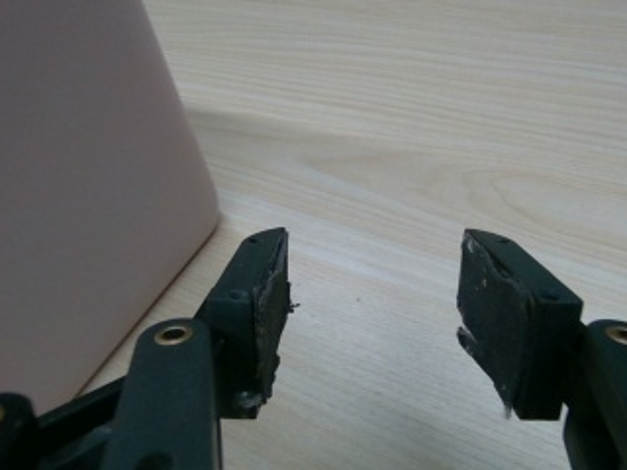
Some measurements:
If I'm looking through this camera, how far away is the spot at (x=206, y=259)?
7.1 in

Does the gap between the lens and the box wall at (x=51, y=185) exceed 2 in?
Yes

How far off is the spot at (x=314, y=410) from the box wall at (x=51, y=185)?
3.9 in

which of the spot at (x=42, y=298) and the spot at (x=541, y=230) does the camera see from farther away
The spot at (x=541, y=230)

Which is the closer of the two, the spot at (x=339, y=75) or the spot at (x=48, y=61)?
The spot at (x=48, y=61)

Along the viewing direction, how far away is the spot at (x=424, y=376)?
5.3 in

